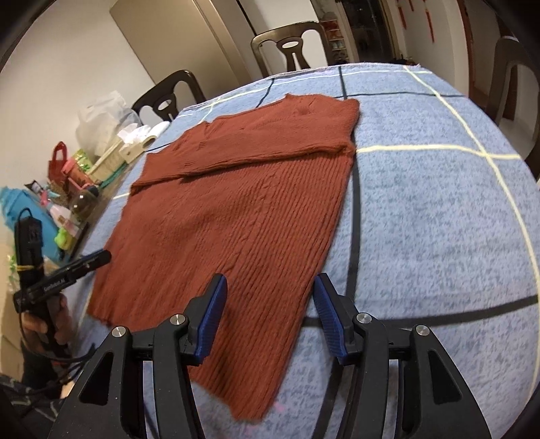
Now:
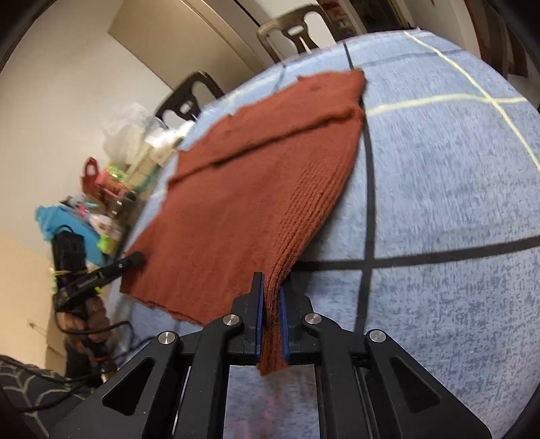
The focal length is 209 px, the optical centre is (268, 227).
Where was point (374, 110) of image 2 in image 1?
[366, 150]
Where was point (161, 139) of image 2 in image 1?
[133, 135]
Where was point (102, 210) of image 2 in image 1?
[64, 201]
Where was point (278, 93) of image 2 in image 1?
[262, 109]
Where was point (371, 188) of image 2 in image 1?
[356, 241]
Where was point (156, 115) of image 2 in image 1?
[133, 108]
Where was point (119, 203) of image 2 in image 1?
[81, 196]
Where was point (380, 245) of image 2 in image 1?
[360, 306]
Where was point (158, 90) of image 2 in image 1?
[141, 82]
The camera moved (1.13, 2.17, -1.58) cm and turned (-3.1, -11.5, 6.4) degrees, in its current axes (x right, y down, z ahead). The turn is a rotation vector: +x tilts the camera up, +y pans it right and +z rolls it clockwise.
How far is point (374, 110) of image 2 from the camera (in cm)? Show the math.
In image 1: (366, 150)
Lens distortion: too large to triangulate
Depth: about 16.5 cm
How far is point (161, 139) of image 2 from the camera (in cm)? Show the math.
In image 1: (133, 135)
Lens distortion: too large to triangulate
Depth: about 63.5 cm
